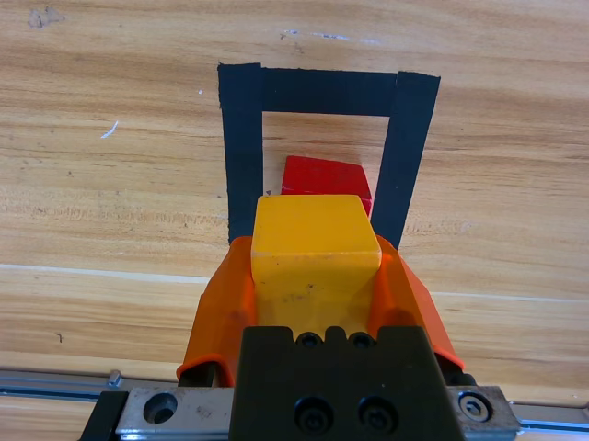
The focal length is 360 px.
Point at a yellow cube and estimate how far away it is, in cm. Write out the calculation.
Position in the image: (316, 250)
Edge pixels: (251, 265), (379, 265)
Apparent size = 379 − 251 = 128 px
Physical size ≈ 4.2 cm
Distance from the camera = focal length × physical size ÷ apparent size = 360 × 4.2 ÷ 128 = 11.8 cm
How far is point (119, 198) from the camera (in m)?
0.21
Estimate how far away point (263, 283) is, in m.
0.12
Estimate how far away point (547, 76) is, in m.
0.16
